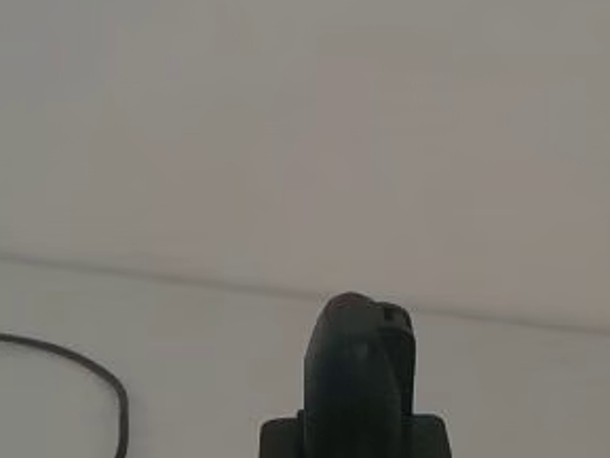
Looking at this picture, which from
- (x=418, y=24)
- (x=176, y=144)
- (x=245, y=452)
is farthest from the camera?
(x=176, y=144)

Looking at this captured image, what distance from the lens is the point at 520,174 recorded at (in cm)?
53.6

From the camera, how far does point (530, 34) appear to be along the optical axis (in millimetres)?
500

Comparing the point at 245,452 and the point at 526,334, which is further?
the point at 526,334

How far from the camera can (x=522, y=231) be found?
551mm

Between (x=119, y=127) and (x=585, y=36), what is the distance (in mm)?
311

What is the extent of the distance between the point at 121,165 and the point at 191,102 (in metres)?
0.075

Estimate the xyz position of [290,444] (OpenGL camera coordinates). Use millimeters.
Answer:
(-3, -43, -162)

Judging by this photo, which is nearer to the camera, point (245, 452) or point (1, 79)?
point (245, 452)

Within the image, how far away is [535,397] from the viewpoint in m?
0.434

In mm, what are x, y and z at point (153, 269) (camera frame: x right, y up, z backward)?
(-112, -30, -618)

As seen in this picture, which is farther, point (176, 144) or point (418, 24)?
point (176, 144)

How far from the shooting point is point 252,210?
0.587 m

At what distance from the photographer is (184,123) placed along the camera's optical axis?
571 mm

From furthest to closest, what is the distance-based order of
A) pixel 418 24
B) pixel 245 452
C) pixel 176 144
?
pixel 176 144 → pixel 418 24 → pixel 245 452

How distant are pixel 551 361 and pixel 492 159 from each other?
0.453 ft

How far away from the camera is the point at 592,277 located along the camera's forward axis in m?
0.553

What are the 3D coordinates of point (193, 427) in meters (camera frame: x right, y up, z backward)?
(-0.055, -0.097, -0.402)

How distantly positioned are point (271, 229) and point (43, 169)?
0.174 m

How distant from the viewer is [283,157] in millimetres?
566

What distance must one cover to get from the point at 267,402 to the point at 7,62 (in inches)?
12.49

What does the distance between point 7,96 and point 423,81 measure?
29.0 cm

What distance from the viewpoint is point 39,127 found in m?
0.597
